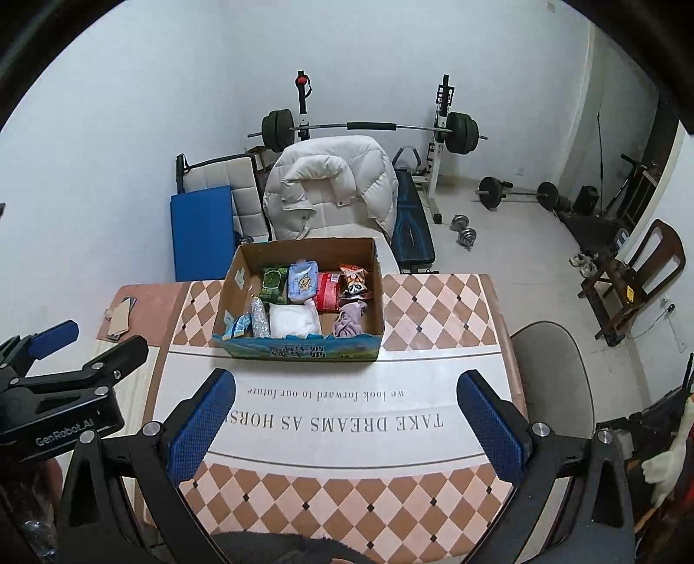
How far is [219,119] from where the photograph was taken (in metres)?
1.265

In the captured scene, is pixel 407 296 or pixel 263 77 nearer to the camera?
pixel 407 296

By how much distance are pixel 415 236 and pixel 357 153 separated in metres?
0.762

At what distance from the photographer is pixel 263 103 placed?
1.616m

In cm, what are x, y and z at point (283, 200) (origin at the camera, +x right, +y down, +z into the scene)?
(-26.2, -40.2, 107.5)

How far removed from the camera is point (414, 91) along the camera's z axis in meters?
1.551

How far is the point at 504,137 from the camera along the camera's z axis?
69.27 inches

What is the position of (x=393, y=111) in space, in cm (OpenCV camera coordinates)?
(37.8, -142.9, 170.5)

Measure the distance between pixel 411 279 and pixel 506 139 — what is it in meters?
2.159

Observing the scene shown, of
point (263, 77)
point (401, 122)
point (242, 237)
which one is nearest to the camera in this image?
point (242, 237)

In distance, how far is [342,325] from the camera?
0.544 m

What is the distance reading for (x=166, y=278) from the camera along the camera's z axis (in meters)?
0.991

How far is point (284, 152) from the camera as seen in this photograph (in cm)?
98.2

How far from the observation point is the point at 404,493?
0.384 metres

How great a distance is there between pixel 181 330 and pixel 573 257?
2.623m

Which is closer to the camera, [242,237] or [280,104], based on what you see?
[242,237]

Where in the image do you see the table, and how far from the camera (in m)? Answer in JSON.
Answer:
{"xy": [433, 303], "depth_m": 0.628}

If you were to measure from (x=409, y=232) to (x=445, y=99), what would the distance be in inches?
39.79
